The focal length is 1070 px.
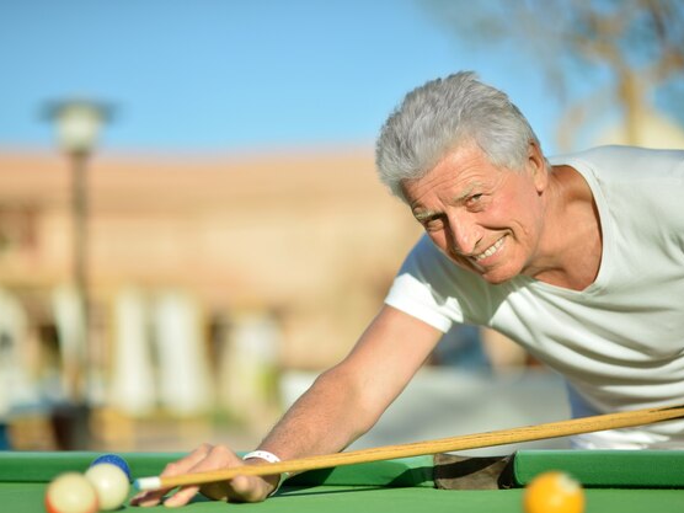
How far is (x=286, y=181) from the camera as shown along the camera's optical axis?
23.3m

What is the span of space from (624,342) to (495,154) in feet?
2.39

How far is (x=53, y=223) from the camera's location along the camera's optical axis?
20.9m

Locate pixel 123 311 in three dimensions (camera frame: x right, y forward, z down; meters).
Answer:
(-3.21, 15.61, 0.81)

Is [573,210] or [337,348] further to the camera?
[337,348]

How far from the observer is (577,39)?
7.01 metres

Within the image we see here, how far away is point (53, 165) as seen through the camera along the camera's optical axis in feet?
76.2

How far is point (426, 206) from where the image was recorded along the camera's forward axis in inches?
102

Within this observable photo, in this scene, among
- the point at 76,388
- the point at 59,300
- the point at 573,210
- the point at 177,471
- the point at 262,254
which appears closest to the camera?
the point at 177,471

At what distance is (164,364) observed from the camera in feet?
55.0

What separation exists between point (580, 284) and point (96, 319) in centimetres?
1641

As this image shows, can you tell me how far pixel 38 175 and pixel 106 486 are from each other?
21465 millimetres

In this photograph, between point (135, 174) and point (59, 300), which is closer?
point (59, 300)

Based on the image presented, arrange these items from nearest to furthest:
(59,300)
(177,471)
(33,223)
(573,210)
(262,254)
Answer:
(177,471) → (573,210) → (59,300) → (33,223) → (262,254)

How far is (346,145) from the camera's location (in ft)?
82.8

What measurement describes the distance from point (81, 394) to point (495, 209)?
8817 mm

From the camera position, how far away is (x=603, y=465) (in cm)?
239

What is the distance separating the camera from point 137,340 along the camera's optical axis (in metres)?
15.8

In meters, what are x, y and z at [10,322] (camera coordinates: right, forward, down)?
(-4.33, 13.87, 0.87)

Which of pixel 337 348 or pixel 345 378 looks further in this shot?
pixel 337 348

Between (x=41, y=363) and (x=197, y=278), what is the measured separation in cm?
308

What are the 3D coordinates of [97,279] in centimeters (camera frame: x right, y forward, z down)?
(-362, 1574, 35)

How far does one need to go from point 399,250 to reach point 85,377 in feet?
24.3
